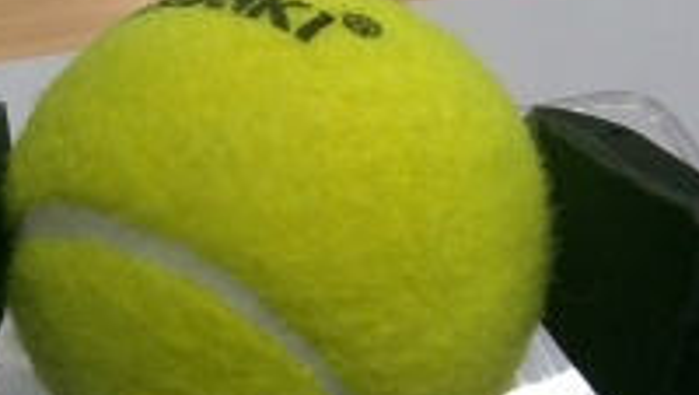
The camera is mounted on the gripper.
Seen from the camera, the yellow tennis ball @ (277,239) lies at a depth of 76 mm.
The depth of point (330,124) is 79 mm.
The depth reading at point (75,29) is 305 mm.
